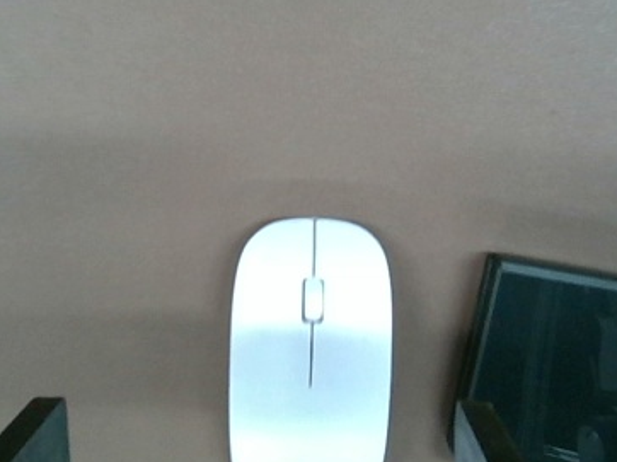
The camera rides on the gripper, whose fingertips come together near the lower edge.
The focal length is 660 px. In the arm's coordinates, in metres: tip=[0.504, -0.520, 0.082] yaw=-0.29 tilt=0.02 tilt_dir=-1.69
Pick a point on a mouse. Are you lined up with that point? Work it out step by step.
Mouse: at (311, 312)
Where the gripper would land: (273, 353)
Offset right in the picture ≈ 0.012 m
Offset up in the picture ≈ 0.014 m
Picture right, in the arm's axes = (cos(yaw), sin(yaw)) = (cos(-0.29), sin(-0.29)) = (0.958, -0.286)
Picture up, in the arm's axes = (-sin(yaw), cos(yaw)) = (0.286, 0.958)
Move = offset right * picture right + offset up * picture up = 0.012 * (0.958, -0.286) + 0.014 * (0.286, 0.958) = (0.015, 0.010) m
Target = tip + move = (0.504, -0.520) + (0.015, 0.010) = (0.519, -0.510) m
Distance to move = sqrt(0.015^2 + 0.010^2) = 0.018 m
Lined up (within 0.02 m)? 0.018 < 0.02, so yes
